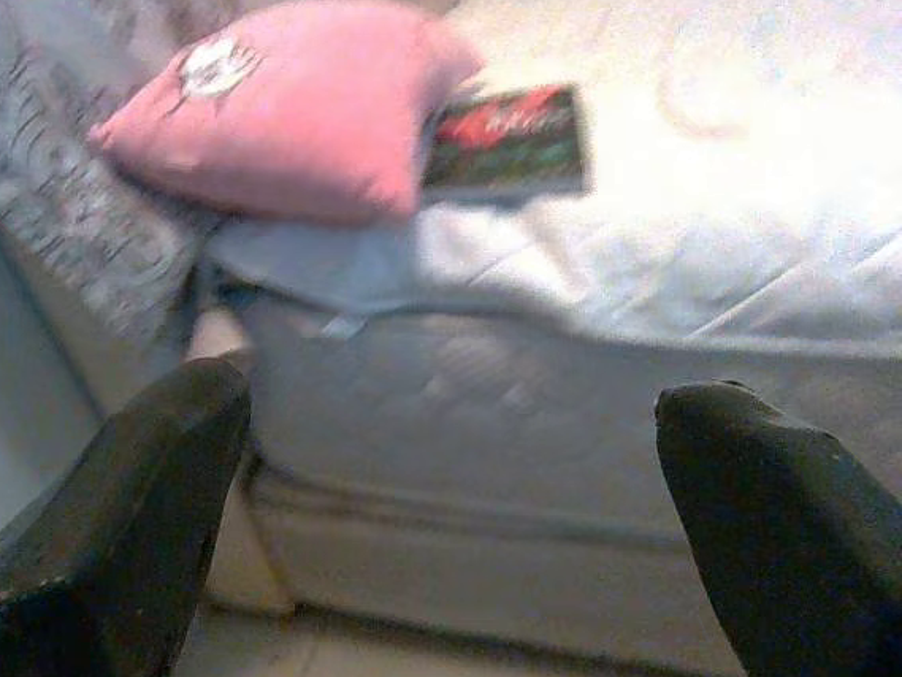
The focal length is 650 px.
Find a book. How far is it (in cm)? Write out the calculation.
Pixel: (509, 138)
Opposite edges: (427, 161), (582, 135)
Size in pixels = √((582 − 427)² + (161 − 135)²) = 157 px
Real size ≈ 14.0 cm
Depth = focal length × real size / size in pixels = 650 × 14.0 / 157 = 58.0 cm
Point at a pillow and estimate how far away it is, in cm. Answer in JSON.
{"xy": [301, 108], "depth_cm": 50.5}
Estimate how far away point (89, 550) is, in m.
0.058
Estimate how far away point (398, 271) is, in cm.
54.5
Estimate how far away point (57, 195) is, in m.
0.486
